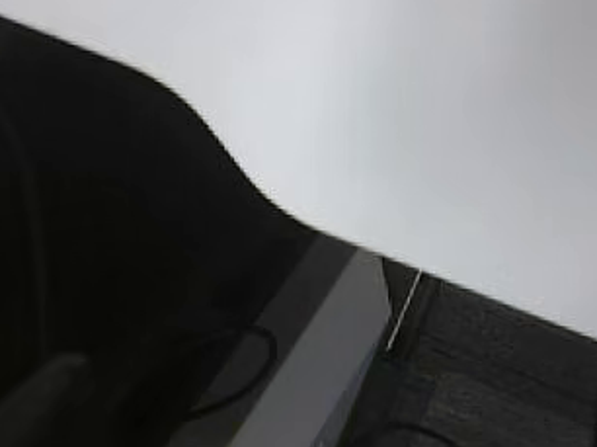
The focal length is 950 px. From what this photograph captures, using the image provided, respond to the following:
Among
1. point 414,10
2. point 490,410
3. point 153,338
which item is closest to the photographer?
point 414,10

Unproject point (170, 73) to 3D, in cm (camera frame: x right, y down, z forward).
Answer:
(-3.5, -4.1, 26.6)

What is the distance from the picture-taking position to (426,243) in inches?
10.48

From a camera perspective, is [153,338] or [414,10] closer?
[414,10]

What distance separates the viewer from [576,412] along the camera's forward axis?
95.5 cm

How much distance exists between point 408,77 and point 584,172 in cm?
5.3

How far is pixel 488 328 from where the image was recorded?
93.4cm

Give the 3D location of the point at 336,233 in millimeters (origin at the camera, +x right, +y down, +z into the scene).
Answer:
(11, 3, 271)

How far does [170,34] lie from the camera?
26.3 cm

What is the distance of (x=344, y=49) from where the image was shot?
10.02 inches

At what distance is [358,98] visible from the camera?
25.8cm

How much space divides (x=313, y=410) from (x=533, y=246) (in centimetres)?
43.4

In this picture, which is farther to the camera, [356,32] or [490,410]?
[490,410]

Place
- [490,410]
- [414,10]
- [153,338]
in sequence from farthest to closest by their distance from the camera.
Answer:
[490,410]
[153,338]
[414,10]

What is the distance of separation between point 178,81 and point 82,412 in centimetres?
16.5

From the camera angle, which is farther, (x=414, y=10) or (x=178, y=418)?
(x=178, y=418)

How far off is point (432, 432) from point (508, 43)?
79.2 cm

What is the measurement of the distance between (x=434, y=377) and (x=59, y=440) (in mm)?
883

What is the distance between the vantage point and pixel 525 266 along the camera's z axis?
0.263 m

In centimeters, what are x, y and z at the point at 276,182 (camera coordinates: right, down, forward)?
(-0.6, -1.2, 26.9)

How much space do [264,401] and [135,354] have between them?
4.67 inches

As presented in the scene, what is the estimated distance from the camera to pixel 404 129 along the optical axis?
258mm

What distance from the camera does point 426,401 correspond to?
38.29 inches
